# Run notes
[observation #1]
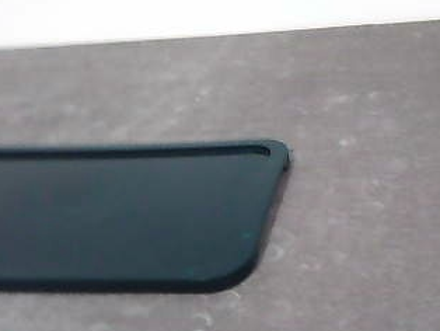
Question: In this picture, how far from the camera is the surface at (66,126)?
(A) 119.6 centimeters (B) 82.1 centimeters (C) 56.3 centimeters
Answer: C

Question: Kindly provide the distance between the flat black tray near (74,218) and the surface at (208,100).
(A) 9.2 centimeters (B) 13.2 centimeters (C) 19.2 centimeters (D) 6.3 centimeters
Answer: C

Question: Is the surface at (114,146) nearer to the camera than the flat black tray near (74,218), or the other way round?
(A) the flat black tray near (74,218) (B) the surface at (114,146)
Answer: A

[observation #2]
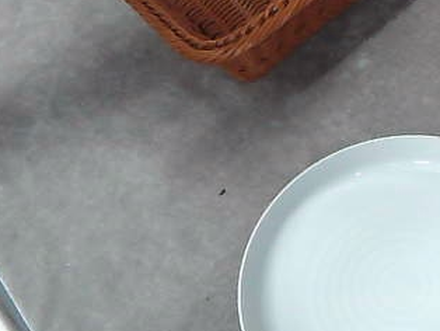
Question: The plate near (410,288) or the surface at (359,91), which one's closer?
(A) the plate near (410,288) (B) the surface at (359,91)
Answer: A

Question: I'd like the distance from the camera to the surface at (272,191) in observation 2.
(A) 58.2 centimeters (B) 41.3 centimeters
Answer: B

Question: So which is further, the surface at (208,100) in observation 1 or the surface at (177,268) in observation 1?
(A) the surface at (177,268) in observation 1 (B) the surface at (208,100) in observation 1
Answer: B

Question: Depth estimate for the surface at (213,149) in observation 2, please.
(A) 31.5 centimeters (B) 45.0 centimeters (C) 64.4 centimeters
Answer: B

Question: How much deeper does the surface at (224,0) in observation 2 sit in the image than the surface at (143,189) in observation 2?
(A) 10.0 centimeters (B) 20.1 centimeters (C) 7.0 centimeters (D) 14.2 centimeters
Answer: C

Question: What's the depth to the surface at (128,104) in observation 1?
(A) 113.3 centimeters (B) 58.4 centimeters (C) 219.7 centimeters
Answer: B

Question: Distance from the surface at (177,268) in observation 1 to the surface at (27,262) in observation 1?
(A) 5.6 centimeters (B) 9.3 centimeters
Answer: B

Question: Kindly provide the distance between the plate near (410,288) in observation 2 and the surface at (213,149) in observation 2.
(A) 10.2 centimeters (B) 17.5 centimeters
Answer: B

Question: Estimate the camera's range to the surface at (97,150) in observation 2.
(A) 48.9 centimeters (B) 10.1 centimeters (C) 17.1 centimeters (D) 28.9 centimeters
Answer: A

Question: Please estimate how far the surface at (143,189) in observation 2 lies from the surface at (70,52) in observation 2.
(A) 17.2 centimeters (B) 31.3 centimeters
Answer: A

